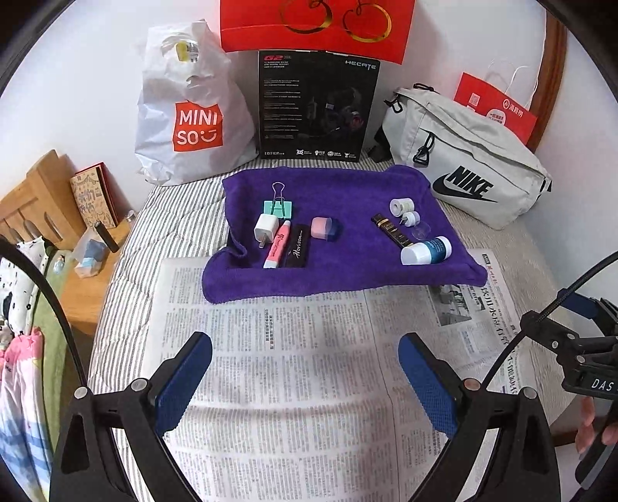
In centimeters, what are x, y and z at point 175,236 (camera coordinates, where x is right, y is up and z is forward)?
(-20.3, 5.0, 33.0)

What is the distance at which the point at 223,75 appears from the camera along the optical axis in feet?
0.806

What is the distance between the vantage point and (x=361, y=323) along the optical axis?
0.267m

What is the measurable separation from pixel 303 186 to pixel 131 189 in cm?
55.8

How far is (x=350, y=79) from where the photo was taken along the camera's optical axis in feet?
1.029

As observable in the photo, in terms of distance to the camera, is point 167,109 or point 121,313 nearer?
point 121,313

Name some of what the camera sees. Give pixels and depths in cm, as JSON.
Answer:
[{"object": "newspaper", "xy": [294, 371], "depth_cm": 23.0}, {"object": "purple towel", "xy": [348, 193], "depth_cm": 39.0}]

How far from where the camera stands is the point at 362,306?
280mm

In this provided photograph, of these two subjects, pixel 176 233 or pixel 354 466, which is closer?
pixel 354 466

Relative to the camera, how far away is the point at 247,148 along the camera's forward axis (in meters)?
0.413

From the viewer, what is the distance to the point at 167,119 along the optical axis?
11.28 inches

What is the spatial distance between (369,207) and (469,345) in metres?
0.264

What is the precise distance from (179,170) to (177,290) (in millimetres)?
235

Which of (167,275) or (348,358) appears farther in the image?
(167,275)

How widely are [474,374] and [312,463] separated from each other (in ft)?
0.705

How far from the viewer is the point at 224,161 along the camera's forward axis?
1.265 feet

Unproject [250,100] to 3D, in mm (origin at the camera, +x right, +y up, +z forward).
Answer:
(-105, 320, 362)

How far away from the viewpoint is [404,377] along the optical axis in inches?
8.93
